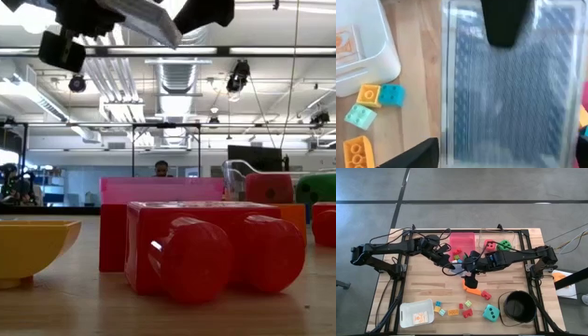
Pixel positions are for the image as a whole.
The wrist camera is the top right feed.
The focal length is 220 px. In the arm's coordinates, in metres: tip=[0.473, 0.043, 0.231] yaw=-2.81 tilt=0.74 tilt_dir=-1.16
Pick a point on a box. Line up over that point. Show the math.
Box: at (509, 92)
Where the gripper would land: (513, 150)
Offset right in the picture: about -0.002 m
Offset up in the picture: about 0.022 m
Picture right, in the arm's axes = (cos(yaw), sin(yaw)) = (cos(-2.81), sin(-2.81)) = (-0.946, -0.326)
Picture up, in the arm's axes = (-sin(yaw), cos(yaw)) = (0.326, -0.946)
Move = offset right * picture right + offset up * picture up = -0.002 * (-0.946, -0.326) + 0.022 * (0.326, -0.946) = (0.009, -0.020) m
Goal = tip + move = (0.473, 0.043) + (0.009, -0.020) = (0.482, 0.023) m
Distance to move = sqrt(0.009^2 + (-0.020)^2) = 0.022 m
Already lined up (within 0.02 m)? 0.022 >= 0.02, so no
